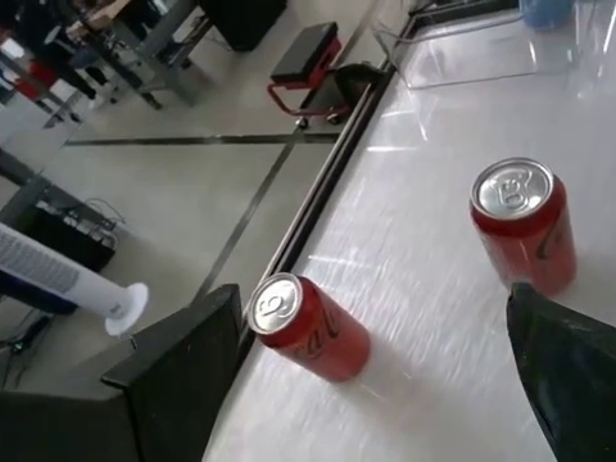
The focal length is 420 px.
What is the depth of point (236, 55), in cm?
356.5
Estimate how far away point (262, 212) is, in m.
2.170
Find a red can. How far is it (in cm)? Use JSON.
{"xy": [519, 191], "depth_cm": 28.7}
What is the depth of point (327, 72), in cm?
229.0
